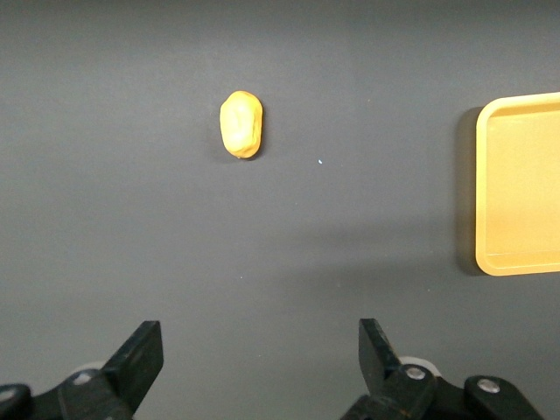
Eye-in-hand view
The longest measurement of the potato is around 0.093 m.
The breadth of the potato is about 0.059 m.
